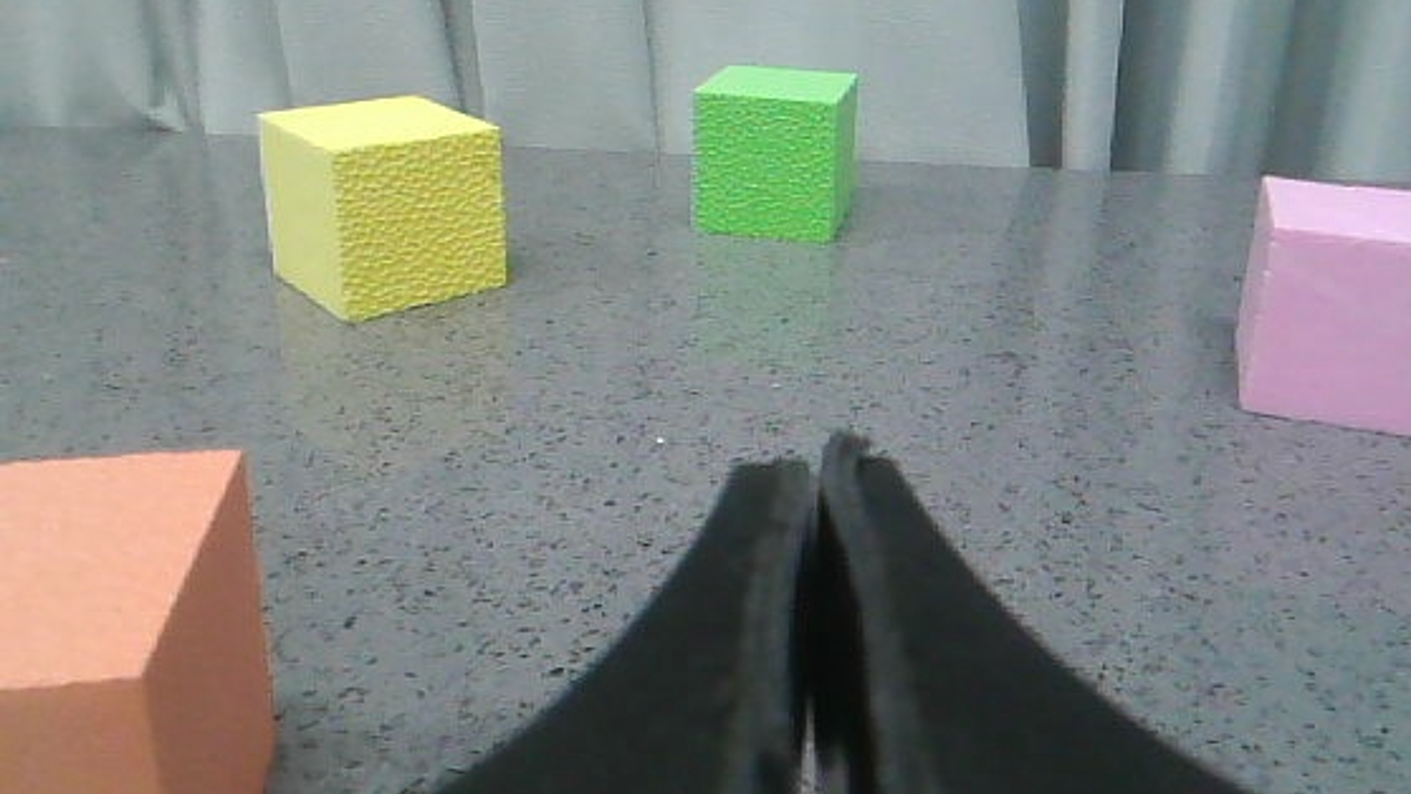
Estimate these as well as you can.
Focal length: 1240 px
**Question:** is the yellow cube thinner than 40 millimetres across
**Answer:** No

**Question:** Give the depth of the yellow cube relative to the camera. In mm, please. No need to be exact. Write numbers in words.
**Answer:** Four hundred eleven millimetres

